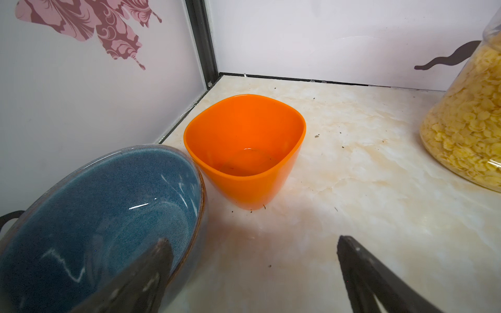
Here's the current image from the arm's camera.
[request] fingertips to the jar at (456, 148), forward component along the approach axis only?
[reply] ~11.3 cm
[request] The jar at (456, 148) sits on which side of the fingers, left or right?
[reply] right
